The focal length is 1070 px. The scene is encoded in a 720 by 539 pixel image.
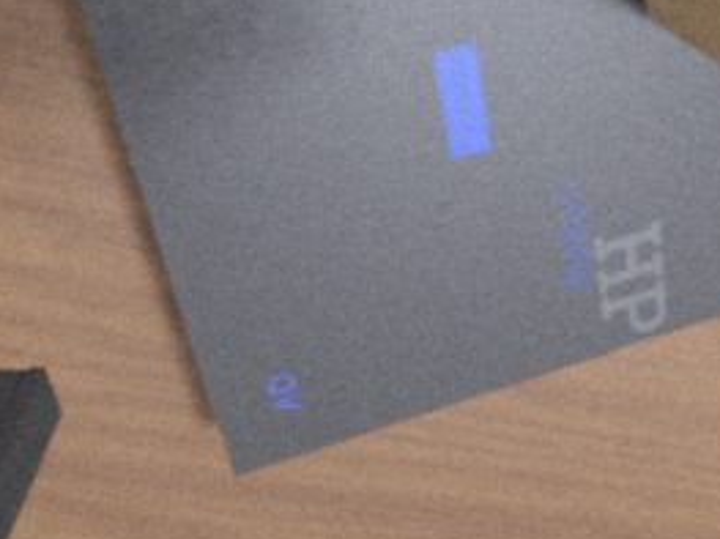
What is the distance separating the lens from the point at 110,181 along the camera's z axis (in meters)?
0.175

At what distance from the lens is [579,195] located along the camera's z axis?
0.180m

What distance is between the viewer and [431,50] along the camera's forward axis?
162 mm

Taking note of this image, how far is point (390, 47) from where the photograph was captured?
16.0 centimetres

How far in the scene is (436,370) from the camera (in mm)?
191
